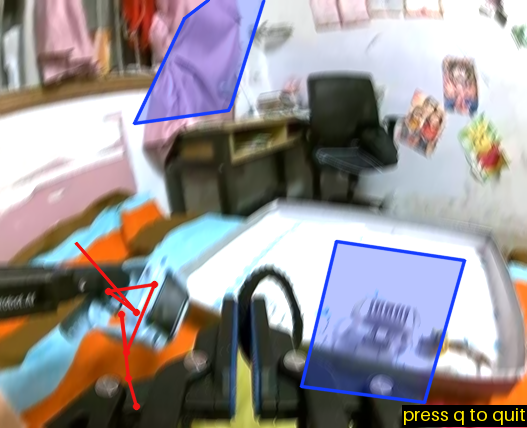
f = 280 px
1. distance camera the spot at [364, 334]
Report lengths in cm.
20.0 cm
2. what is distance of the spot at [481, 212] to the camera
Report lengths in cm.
158.2 cm
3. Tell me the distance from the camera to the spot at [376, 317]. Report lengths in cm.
20.9 cm
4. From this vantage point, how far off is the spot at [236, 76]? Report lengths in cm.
155.0 cm
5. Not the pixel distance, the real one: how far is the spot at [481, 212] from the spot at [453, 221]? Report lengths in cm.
23.9 cm
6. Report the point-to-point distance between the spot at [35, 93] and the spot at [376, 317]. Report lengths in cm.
111.2 cm
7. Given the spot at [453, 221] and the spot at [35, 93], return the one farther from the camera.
the spot at [453, 221]
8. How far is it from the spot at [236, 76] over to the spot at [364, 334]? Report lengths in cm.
164.7 cm
